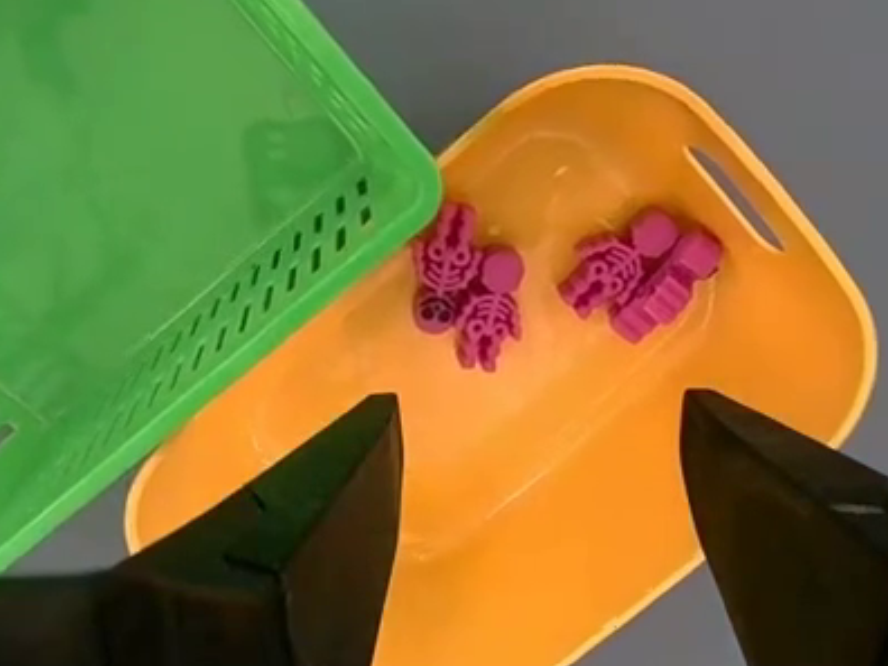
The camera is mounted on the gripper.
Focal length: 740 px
* **L/R of the green tray at [93, 169] w.r.t. gripper:** left
* **L/R of the orange tray at [546, 539] w.r.t. gripper:** right
* **the orange tray at [546, 539] approach depth from fingertips (centimeters):** 7.2
* **up-down alignment to the orange tray at [546, 539], tool frame (centimeters; use signs: + is down):** 7.5
* **remaining stroke from the jaw tips to the green tray at [93, 169] (centimeters):** 9.1
